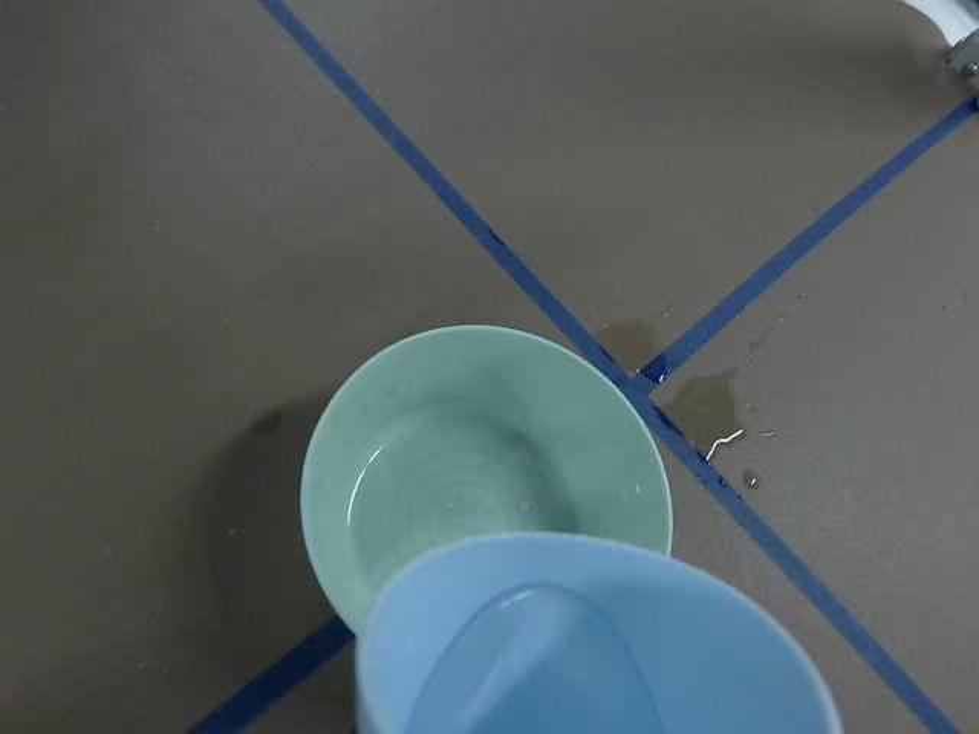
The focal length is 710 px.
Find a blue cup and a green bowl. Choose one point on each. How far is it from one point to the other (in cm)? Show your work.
Blue cup: at (514, 633), depth ≈ 16.8 cm
Green bowl: at (470, 431), depth ≈ 27.4 cm
Difference across the image ≈ 4.0 cm
Depth difference = 27.4 - 16.8 = 10.6 cm
Total distance = √(difference across the image² + depth difference²) = √(4.0² + 10.6²) = 11.3 cm
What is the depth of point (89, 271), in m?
0.28
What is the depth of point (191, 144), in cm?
31.2
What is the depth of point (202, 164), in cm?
30.9
